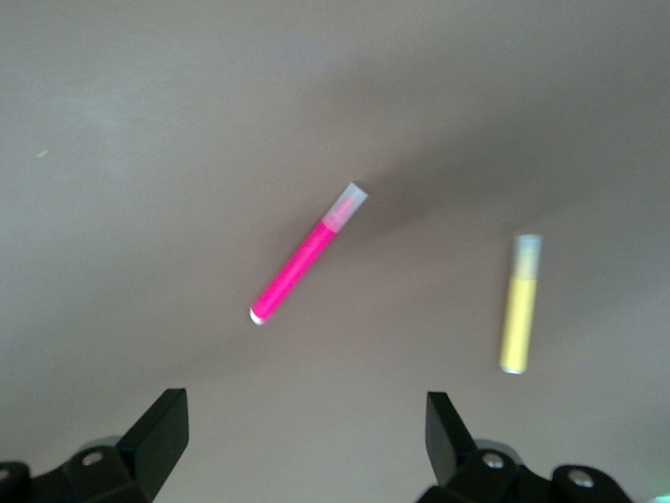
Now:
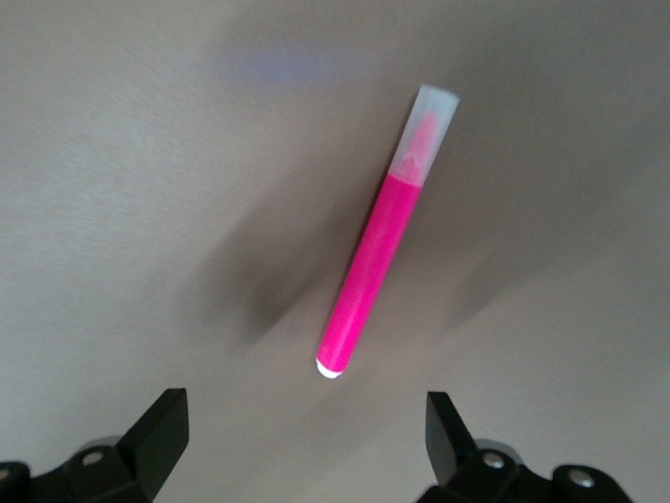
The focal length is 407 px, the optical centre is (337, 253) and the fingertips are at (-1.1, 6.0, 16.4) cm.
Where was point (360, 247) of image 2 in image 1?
[295, 253]
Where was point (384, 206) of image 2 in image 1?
[315, 236]
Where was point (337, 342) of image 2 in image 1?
[267, 302]
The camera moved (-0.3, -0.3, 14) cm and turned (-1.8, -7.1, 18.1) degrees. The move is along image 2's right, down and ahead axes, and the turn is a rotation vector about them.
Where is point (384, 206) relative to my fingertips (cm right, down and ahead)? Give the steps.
Match in image 1: (315, 236)
Lens distortion: small
With the camera's turn undone = (315, 236) rotated by (1.8, 7.1, -18.1) degrees = (358, 223)
Disparity in x = 358 - 384 = -26 px
Pixels from centre = 358 - 337 = 21 px
Depth = (focal length * move right - pixels from centre * move ahead) / disparity = (407 * (-0.3) - 21 * 14) / (-26) = (-122.1 - 294) / (-26) = -416.1 / (-26) = 16.0 cm
Right of the camera = (x - centre x) * depth / focal length = (384 - 337) * 16.0 / 407 = 1.8 cm
Down from the camera = (y - centre y) * depth / focal length = (206 - 253) * 16.0 / 407 = -1.8 cm
From the fingertips = (right, down, depth) - fingertips = (1.8, -1.8, 16.0) - (-1.1, 6.0, 16.4) = (2.9, -7.8, -0.4) cm
Between the fingers? no
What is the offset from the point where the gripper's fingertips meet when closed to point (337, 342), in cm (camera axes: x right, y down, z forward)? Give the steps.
Match in image 1: (267, 302)
Lens distortion: small
With the camera's turn undone = (267, 302) rotated by (1.8, 7.1, -18.1) degrees = (334, 300)
Disparity in y = 300 - 342 = -42 px
Pixels from centre = 300 - 253 = 47 px
Depth = (focal length * move down - pixels from centre * move ahead) / disparity = (407 * (-0.3) - 47 * 14) / (-42) = (-122.1 - 658) / (-42) = -780.1 / (-42) = 18.6 cm
Right of the camera = (x - centre x) * depth / focal length = (337 - 337) * 18.6 / 407 = 0.0 cm
Down from the camera = (y - centre y) * depth / focal length = (342 - 253) * 18.6 / 407 = 4.1 cm
From the fingertips = (right, down, depth) - fingertips = (0.0, 4.1, 18.6) - (-1.1, 6.0, 16.4) = (1.1, -1.9, 2.2) cm
Between the fingers? no
